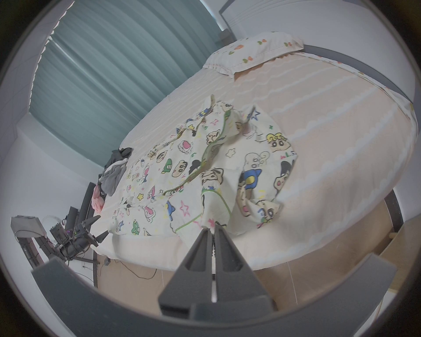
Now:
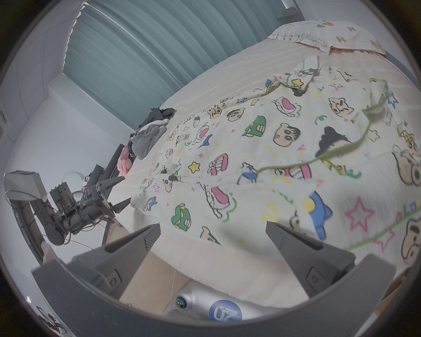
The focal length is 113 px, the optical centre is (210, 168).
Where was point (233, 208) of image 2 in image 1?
[154, 215]
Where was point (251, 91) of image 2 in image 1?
[169, 137]
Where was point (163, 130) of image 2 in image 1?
[124, 169]
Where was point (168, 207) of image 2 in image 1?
[129, 224]
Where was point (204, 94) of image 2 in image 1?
[150, 134]
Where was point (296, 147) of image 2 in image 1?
[181, 176]
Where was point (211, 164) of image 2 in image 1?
[148, 193]
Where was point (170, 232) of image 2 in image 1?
[132, 239]
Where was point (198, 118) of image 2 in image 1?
[143, 160]
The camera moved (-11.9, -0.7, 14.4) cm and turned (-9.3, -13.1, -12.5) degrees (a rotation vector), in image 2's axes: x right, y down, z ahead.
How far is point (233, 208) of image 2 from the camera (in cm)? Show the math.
Match in image 1: (154, 215)
Lens distortion: too large to triangulate
Estimated depth ≈ 13.8 cm
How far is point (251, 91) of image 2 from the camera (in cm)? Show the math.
Match in image 1: (169, 137)
Lens distortion: too large to triangulate
Estimated depth ≈ 22.9 cm
